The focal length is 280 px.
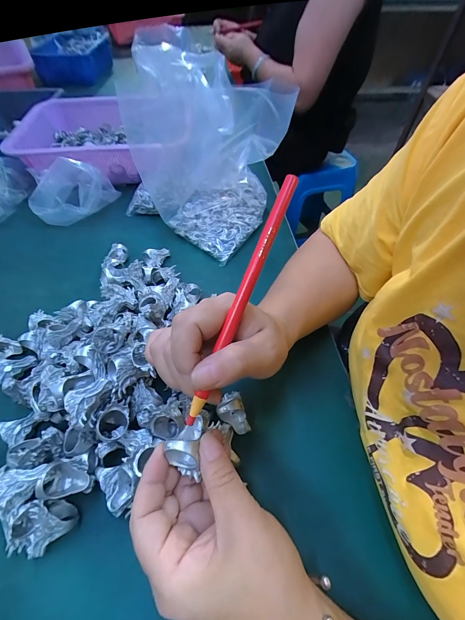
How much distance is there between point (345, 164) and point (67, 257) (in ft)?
2.957

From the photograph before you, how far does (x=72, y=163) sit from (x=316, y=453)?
497 mm

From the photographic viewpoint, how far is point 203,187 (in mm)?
430

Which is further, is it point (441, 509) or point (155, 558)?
point (441, 509)

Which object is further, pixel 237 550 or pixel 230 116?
pixel 230 116

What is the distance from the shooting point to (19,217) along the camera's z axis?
467 millimetres

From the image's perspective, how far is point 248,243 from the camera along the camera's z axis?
0.415 metres

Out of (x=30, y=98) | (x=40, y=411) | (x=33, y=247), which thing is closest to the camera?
(x=40, y=411)

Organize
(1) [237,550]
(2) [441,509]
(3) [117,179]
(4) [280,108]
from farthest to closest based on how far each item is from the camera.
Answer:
1. (3) [117,179]
2. (4) [280,108]
3. (2) [441,509]
4. (1) [237,550]

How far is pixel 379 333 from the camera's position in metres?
0.225

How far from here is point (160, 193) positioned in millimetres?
448

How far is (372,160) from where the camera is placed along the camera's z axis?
1.685m

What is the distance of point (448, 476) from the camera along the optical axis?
17.0 cm

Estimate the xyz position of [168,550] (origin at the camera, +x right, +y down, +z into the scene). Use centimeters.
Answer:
(-3.4, 12.7, 14.6)

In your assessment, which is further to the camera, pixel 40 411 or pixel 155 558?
pixel 40 411

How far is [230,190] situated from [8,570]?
476 millimetres

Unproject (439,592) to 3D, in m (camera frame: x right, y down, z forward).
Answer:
(0.119, 0.163, 0.159)

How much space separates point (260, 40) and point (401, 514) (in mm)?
880

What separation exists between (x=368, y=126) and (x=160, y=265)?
5.762 ft

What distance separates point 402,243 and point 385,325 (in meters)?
0.066

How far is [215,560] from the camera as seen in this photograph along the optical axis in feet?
0.467

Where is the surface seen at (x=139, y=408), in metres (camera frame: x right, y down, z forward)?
(-0.084, 0.089, 0.249)

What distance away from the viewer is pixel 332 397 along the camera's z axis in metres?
0.284
